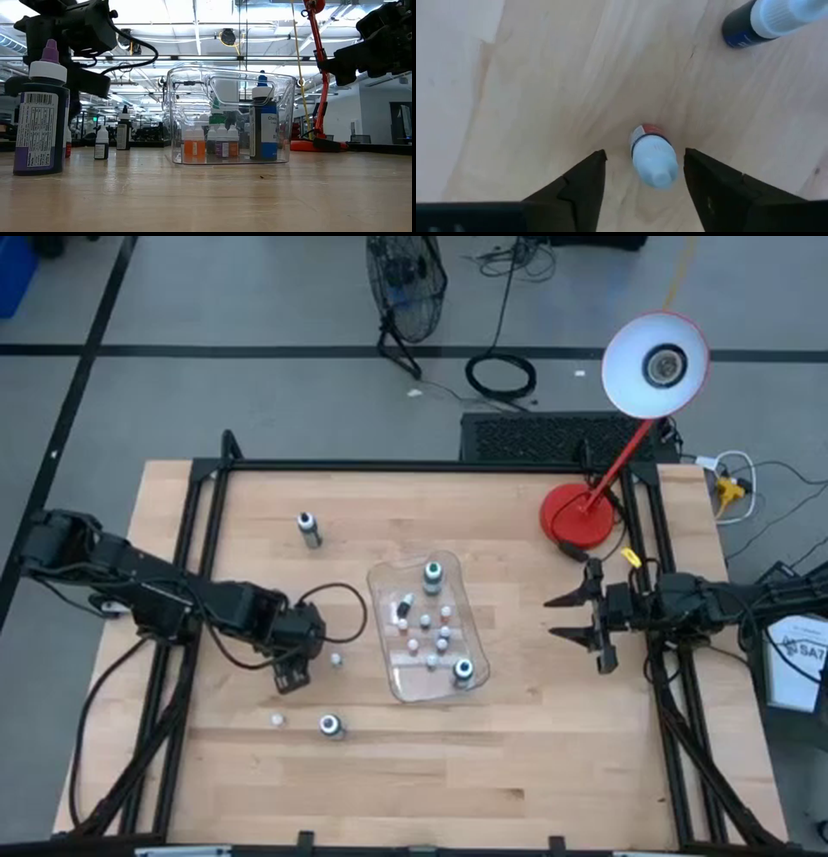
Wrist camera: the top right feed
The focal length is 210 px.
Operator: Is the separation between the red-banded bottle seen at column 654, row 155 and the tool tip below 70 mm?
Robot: yes
